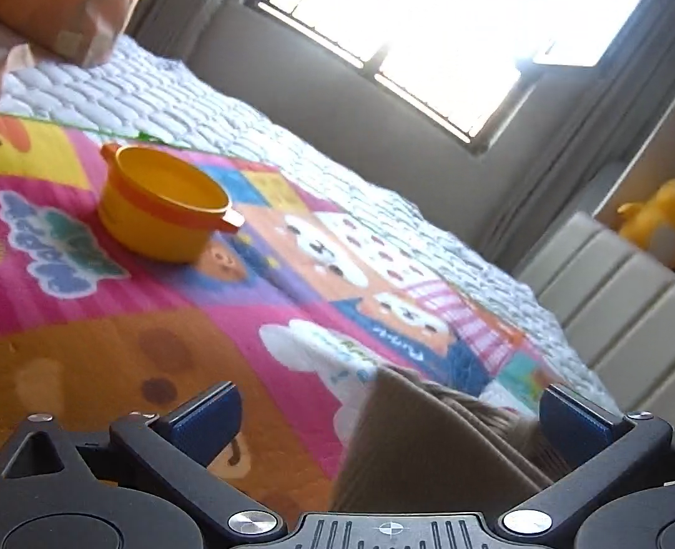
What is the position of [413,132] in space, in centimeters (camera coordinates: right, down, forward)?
(35.5, -67.8, 213.7)

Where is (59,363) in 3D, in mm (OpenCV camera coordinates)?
(-153, 47, 218)

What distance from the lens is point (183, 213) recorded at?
0.38 meters

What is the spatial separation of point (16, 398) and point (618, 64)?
2544mm

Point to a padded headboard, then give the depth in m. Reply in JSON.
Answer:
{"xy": [669, 336], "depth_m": 0.876}

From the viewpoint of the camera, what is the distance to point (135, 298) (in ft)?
1.00

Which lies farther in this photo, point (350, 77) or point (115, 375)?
point (350, 77)

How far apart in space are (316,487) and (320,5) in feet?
7.24

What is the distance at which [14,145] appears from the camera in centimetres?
36.3

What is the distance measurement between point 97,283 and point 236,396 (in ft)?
0.70

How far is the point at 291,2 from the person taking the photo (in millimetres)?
1954

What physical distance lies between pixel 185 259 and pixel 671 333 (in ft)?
3.39

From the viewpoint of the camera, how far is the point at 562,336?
1.15m

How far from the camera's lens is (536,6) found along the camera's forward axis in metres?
1.96

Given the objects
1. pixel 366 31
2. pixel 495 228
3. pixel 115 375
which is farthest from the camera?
pixel 495 228

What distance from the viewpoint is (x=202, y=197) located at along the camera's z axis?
45.7 cm

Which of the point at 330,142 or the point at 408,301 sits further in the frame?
the point at 330,142

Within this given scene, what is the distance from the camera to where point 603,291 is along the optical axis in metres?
1.15
